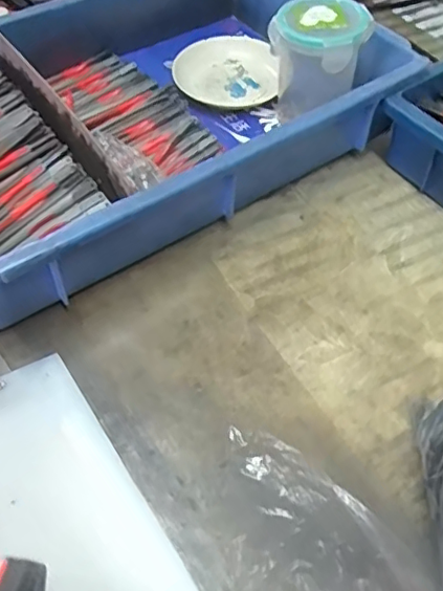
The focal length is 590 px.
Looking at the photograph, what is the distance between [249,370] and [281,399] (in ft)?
0.099

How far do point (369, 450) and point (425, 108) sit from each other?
29.0 centimetres

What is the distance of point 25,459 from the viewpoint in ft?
1.199

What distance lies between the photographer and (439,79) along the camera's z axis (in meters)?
0.520

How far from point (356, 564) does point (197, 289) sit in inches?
8.62

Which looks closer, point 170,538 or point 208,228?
point 170,538

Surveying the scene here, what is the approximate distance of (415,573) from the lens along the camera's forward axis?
0.305 metres

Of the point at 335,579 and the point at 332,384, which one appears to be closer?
the point at 335,579

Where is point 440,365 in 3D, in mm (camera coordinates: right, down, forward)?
(156, 49, 426)

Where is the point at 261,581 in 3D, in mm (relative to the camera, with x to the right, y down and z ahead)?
(21, 147, 315)

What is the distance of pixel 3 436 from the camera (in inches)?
14.77

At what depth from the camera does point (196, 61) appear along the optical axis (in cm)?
61.1

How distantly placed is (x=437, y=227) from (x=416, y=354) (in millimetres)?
133

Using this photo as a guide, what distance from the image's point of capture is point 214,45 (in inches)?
24.53

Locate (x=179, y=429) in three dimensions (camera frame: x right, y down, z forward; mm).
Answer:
(-27, 87, 390)

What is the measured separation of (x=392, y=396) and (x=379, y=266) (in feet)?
0.375

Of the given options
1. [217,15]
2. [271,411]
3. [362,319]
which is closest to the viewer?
[271,411]

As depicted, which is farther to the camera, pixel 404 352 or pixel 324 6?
pixel 324 6

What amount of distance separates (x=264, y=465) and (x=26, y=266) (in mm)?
192

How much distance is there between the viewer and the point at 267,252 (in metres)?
0.483

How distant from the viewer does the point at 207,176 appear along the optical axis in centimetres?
42.1

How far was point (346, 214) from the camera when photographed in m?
0.512

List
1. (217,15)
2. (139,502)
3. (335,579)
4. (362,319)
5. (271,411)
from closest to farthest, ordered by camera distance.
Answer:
1. (335,579)
2. (139,502)
3. (271,411)
4. (362,319)
5. (217,15)
